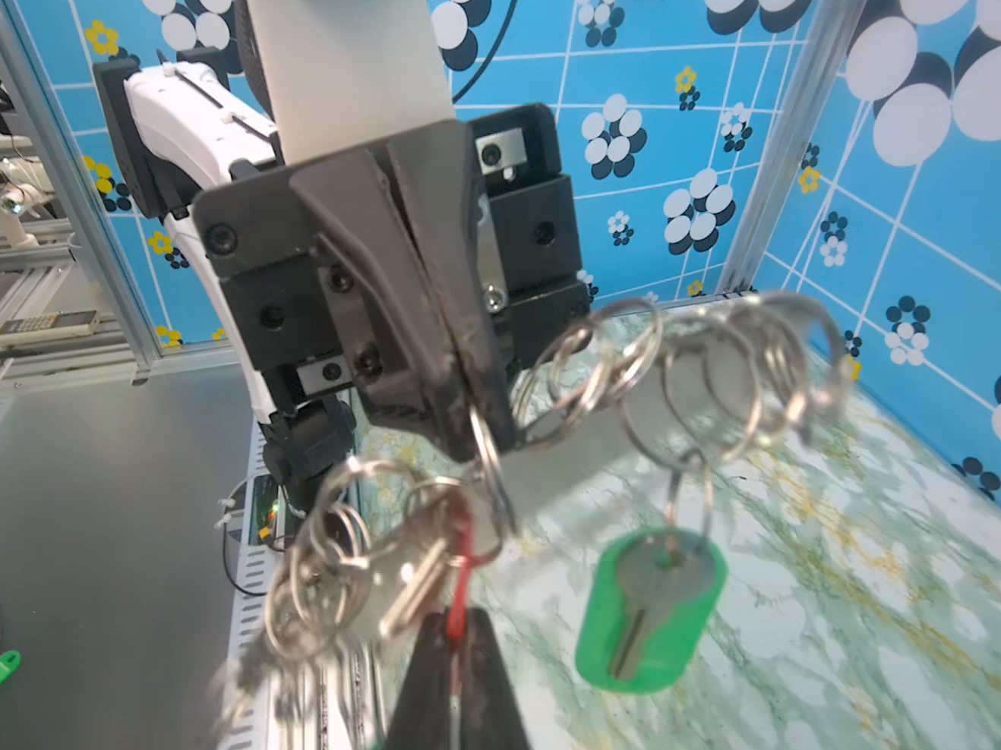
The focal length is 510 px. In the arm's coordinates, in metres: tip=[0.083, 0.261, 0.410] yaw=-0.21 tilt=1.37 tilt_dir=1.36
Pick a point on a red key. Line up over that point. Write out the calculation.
Red key: at (459, 594)
Where the gripper would land: below the image
Gap right in the image: about 0.002 m
Gap up in the image: about 0.004 m
Image right, in the arm's axes = (cos(yaw), sin(yaw)) = (cos(-0.21), sin(-0.21)) = (0.978, -0.208)
Image up, in the arm's axes = (-sin(yaw), cos(yaw)) = (0.208, 0.978)
Move = gap right * image right + gap up * image up = 0.002 * (0.978, -0.208) + 0.004 * (0.208, 0.978) = (0.003, 0.003) m
New position = tip + move = (0.083, 0.261) + (0.003, 0.003) = (0.086, 0.264) m
Distance to move = sqrt(0.003^2 + 0.003^2) = 0.004 m
Lined up before moving (within 0.02 m)? 0.004 < 0.02, so yes
